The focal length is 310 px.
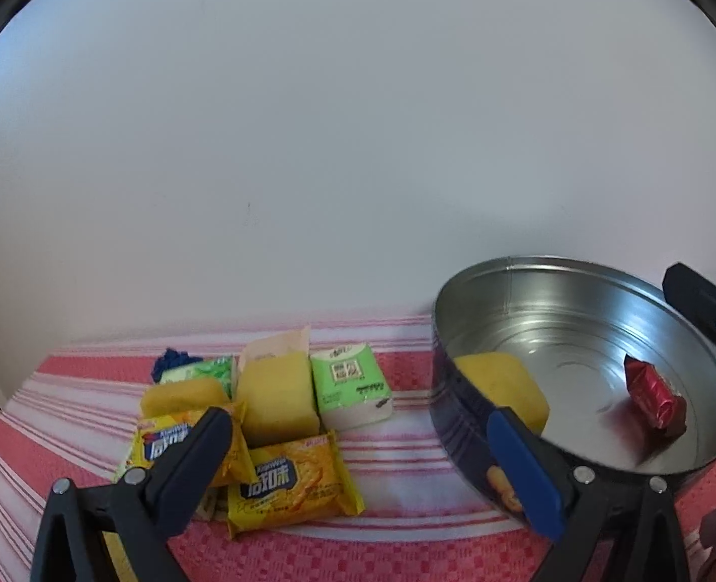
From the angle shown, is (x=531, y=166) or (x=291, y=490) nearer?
(x=291, y=490)

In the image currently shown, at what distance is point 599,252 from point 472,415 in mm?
341

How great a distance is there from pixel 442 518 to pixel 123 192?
457 mm

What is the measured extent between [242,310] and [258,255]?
0.079 m

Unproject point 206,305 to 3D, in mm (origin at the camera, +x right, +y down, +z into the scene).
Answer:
(-195, 15, 363)

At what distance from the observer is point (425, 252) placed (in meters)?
0.330

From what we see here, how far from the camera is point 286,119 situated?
0.882 feet

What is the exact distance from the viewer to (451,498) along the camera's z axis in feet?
0.470

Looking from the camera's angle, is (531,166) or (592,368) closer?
(592,368)

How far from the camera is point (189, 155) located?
28.0 centimetres

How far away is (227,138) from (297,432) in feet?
0.940

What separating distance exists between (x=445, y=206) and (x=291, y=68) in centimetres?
21.5

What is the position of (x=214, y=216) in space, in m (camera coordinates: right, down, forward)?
(-0.159, -0.086, 0.313)

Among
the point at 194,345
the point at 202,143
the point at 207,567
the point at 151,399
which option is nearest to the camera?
the point at 207,567

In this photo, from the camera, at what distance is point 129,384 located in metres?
0.259

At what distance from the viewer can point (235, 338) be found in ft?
1.080

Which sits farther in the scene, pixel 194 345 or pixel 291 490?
pixel 194 345

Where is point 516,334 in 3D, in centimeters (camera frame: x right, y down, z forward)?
(15.9, 4.1, 27.7)

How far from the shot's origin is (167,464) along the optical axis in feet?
0.207

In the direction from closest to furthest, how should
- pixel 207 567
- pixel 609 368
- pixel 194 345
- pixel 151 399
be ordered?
1. pixel 207 567
2. pixel 151 399
3. pixel 609 368
4. pixel 194 345

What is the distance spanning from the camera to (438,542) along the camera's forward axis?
118 mm

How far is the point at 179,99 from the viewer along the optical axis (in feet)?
0.818

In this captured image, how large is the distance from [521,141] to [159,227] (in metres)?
0.422
